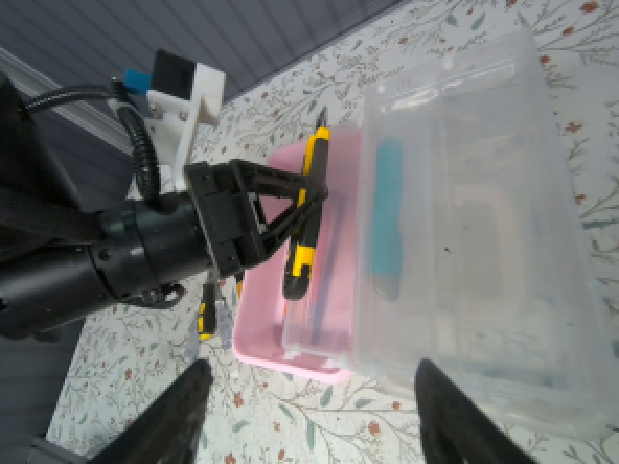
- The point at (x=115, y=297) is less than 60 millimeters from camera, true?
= Nope.
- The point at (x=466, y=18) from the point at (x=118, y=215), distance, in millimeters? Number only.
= 500
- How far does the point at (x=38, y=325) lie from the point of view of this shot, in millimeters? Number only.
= 140
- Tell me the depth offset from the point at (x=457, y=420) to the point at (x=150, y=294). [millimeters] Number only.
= 99
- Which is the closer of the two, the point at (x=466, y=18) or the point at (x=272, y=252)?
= point at (x=272, y=252)
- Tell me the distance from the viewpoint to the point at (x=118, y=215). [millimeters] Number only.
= 154
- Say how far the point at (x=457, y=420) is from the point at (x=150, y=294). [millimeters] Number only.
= 170
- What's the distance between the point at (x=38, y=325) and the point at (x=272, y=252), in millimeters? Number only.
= 128
